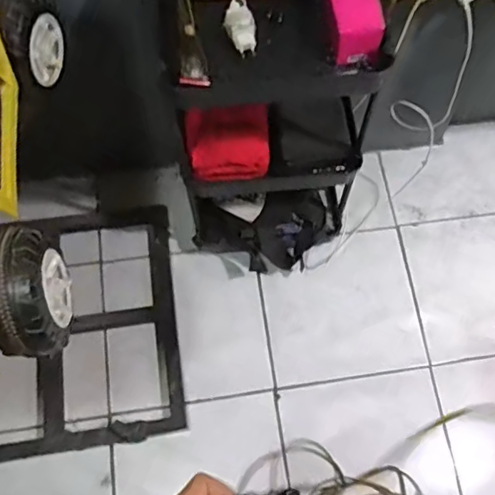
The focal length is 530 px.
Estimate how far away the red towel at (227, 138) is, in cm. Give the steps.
Edges: (185, 141), (269, 141)
Physical size ~ 17.2 cm
Size in the image = 269 - 185 = 84 px
Depth = focal length * physical size / size in the image = 530 * 17.2 / 84 = 108.5 cm
